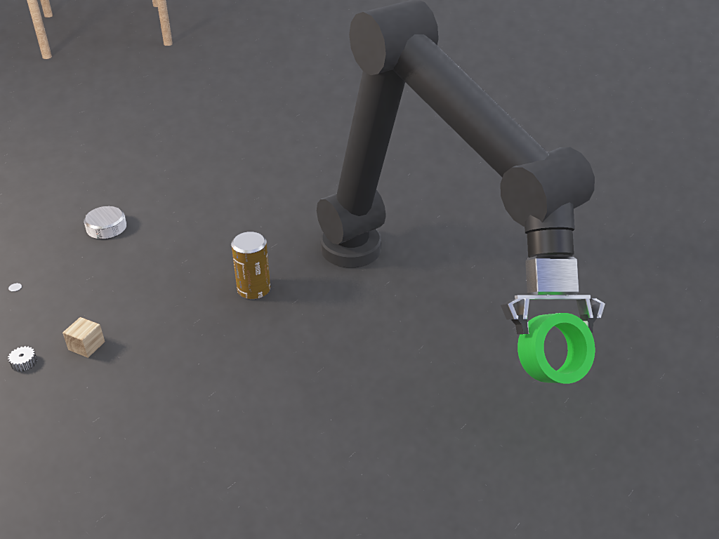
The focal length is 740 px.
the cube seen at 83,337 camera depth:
1.30 m.
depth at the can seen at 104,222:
1.59 m.
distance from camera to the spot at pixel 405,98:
2.14 m.
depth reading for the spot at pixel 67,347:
1.33 m.
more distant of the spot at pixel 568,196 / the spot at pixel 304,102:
The spot at pixel 304,102.
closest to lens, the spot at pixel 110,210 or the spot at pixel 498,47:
The spot at pixel 110,210.
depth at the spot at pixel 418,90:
1.16 m.
